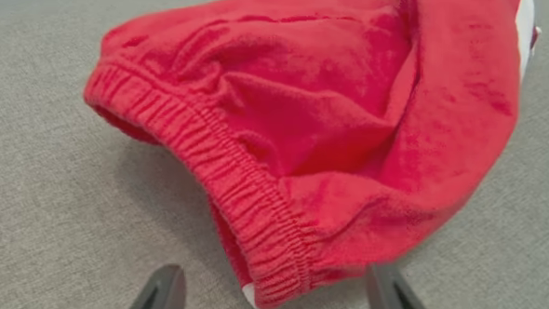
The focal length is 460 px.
> What distance is point x=502, y=136 from the camera at?
Roughly 17.8 cm
> If you measured straight from point x=207, y=33 to point x=264, y=250 with a ruler, what would you get?
Roughly 7.3 cm
> distance camera point x=264, y=250
Roughly 12.9 cm
> How much is the distance from point x=502, y=136 to point x=114, y=296?
Roughly 15.7 cm
> Determine whether point x=347, y=268 is positioned at a distance of less than 30 cm from the camera.
Yes
> What distance is there between point x=94, y=86 and point x=347, y=268?
Roughly 10.3 cm
